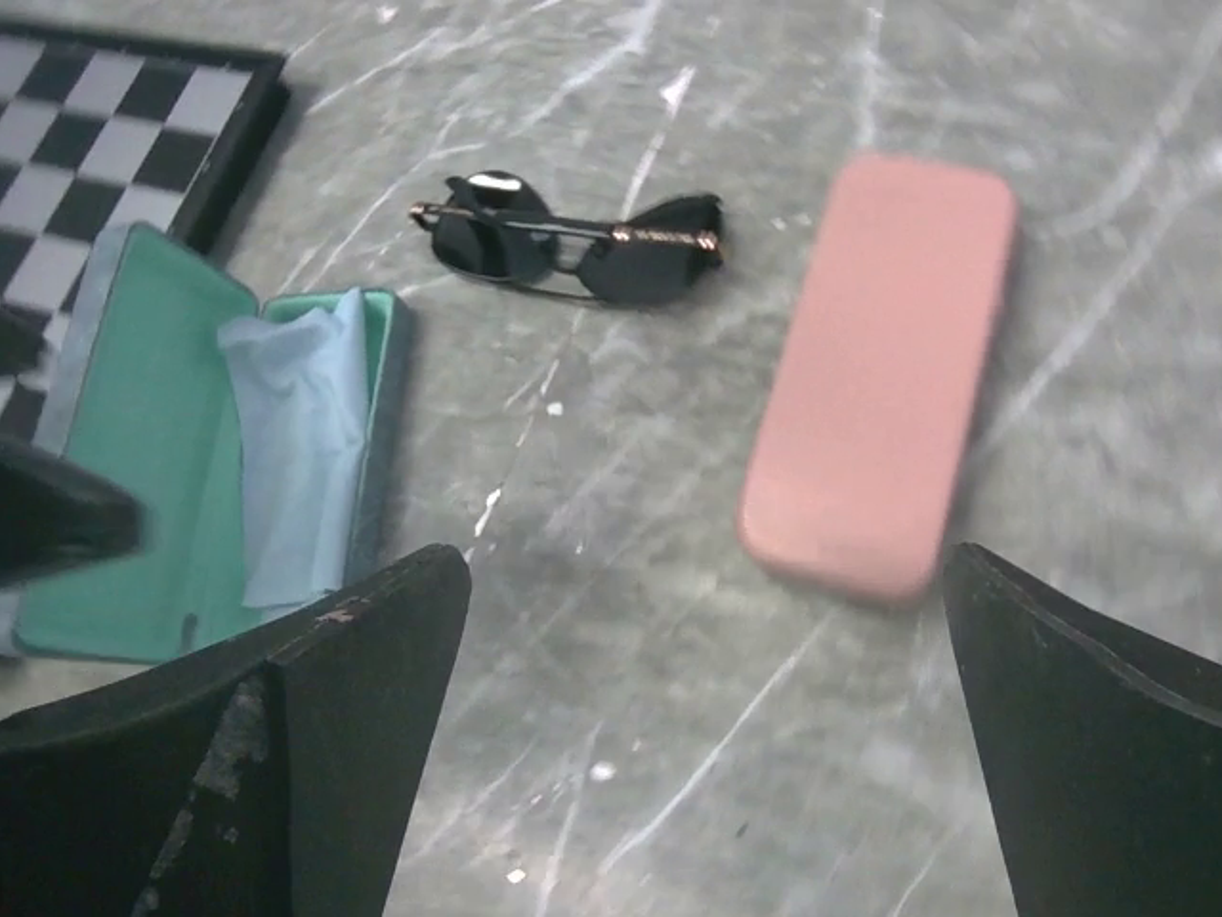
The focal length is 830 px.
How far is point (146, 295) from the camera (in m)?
0.311
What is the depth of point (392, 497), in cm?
34.4
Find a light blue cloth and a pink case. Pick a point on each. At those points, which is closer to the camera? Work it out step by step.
Light blue cloth: pixel (294, 362), depth ≈ 35.5 cm
Pink case: pixel (879, 371), depth ≈ 28.7 cm
Depths: 28.7 < 35.5
Closer: pink case
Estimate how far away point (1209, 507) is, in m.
0.283
